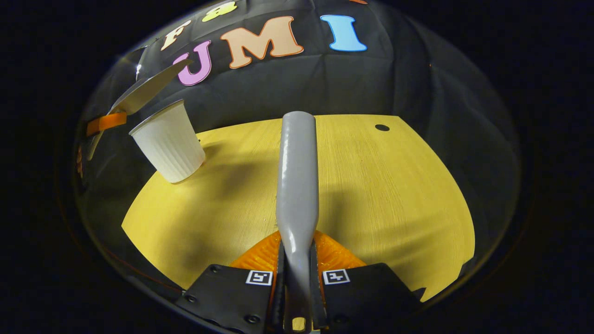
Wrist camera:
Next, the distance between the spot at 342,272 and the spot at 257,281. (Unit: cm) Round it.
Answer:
5 cm
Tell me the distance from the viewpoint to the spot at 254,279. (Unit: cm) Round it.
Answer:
6 cm
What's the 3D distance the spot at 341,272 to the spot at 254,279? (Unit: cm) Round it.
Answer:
5 cm
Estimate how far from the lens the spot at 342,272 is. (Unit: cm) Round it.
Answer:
7 cm
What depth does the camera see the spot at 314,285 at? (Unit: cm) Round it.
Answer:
6 cm
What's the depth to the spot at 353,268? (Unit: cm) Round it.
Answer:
7 cm
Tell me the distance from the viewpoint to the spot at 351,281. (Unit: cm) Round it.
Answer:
6 cm
